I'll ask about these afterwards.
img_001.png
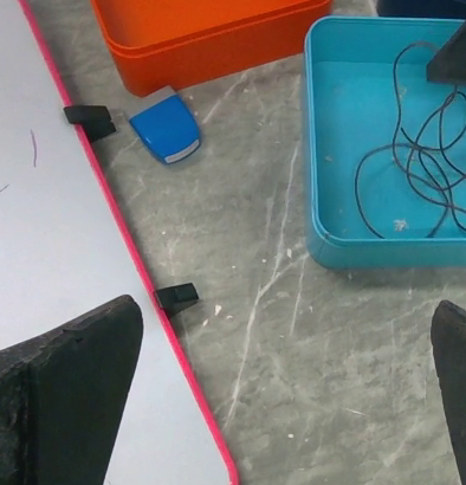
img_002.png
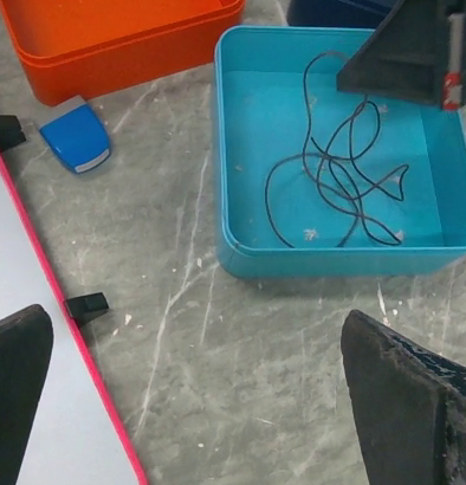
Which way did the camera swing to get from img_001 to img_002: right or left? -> Right
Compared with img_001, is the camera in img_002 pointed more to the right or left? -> Right
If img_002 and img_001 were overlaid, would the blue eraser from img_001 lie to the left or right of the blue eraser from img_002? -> Right
